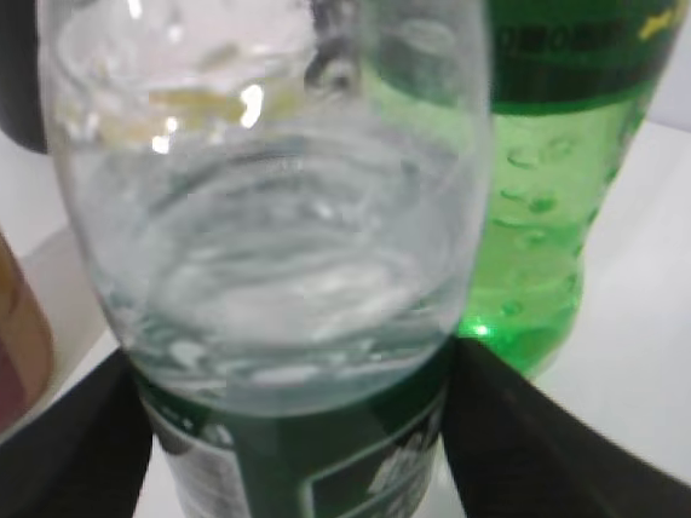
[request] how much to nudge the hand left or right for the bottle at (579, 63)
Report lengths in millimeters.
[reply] Right: 45 mm.
